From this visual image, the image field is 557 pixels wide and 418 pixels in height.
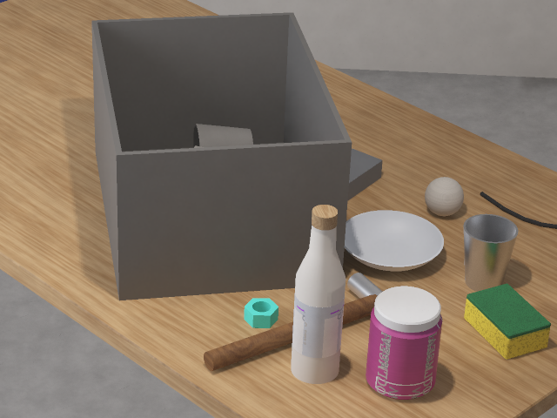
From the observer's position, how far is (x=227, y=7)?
4.507m

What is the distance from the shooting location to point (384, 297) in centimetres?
183.5

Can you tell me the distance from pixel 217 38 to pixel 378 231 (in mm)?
383

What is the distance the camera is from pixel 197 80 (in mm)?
2300

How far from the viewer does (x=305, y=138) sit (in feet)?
7.226

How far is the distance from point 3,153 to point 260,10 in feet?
7.449

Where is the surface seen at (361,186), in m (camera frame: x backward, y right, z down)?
(-2.265, 0.123, -0.033)

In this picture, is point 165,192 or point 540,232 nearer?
point 165,192

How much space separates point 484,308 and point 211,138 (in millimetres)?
516

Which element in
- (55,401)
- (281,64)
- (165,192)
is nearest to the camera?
(165,192)

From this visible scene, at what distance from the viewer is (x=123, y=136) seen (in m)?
2.328

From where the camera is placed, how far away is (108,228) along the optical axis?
7.021 ft

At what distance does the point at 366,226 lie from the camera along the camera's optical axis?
7.082 feet

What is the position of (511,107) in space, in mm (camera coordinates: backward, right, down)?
(-4430, 676, -294)

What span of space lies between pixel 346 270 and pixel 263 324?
181mm

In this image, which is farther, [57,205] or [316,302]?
[57,205]

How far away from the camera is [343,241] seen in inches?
79.64
